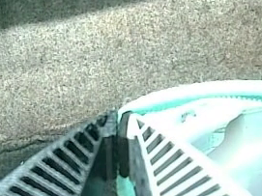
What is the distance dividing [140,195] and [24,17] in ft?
0.71

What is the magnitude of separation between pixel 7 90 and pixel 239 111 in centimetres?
18.4

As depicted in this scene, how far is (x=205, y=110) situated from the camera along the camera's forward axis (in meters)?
0.17

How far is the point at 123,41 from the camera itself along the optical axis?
29.2cm

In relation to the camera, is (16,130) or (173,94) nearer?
(173,94)

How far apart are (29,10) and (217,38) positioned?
0.13m

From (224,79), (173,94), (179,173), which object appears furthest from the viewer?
(224,79)

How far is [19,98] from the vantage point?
11.97 inches

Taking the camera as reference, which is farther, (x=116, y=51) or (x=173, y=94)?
(x=116, y=51)

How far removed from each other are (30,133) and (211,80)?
0.13 m

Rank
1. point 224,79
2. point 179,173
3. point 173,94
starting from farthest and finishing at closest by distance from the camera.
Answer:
point 224,79 → point 173,94 → point 179,173

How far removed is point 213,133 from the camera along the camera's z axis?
6.85 inches

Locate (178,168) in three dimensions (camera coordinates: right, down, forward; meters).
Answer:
(0.012, 0.017, 0.109)

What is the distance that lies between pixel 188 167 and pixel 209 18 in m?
0.19

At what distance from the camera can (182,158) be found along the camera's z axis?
111 mm

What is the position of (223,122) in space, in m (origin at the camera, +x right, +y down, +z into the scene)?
(0.036, 0.009, 0.173)

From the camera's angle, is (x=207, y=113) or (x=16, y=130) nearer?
(x=207, y=113)

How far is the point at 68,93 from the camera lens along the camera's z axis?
29.9 cm

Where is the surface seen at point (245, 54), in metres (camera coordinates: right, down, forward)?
(0.074, -0.028, 0.281)

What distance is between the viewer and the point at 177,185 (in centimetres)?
10.2

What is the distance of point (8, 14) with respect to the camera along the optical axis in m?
0.30

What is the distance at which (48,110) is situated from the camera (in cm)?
30.1
